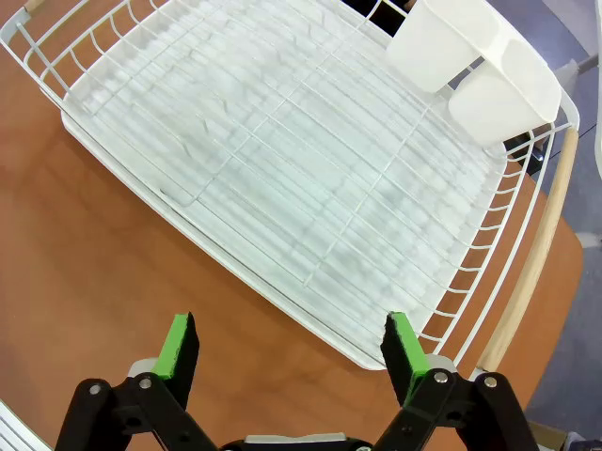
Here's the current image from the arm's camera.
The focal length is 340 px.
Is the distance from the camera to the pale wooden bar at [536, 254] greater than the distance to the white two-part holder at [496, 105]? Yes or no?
No
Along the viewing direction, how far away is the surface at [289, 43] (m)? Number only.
0.335
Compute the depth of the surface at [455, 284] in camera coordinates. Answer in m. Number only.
0.334
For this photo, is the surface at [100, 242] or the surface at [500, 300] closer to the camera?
surface at [100, 242]
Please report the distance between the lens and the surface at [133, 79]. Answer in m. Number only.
0.301
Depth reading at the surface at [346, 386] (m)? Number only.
0.305
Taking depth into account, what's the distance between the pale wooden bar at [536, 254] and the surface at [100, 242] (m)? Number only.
0.365
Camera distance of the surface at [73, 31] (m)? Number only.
0.299
